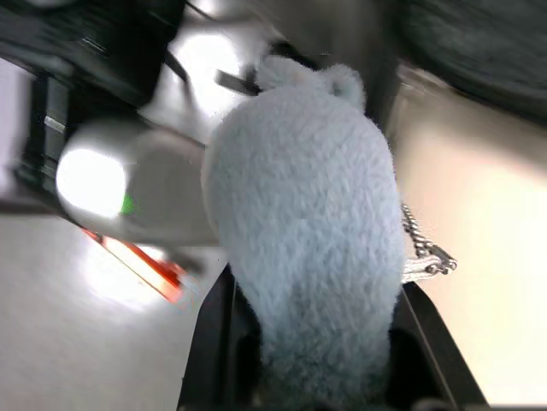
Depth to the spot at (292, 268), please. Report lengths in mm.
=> Along the camera's viewing axis, the spot at (292, 268) is 59 mm out.
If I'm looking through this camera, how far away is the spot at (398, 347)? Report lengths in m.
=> The z-distance from the camera to the spot at (398, 347) is 0.063 m.
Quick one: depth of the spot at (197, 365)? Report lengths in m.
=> The spot at (197, 365) appears at a camera distance of 0.059 m.
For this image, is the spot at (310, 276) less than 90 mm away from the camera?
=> Yes.
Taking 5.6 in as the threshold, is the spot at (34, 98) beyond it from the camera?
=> Yes.
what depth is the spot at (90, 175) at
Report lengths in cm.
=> The spot at (90, 175) lies at roughly 20.3 cm from the camera.
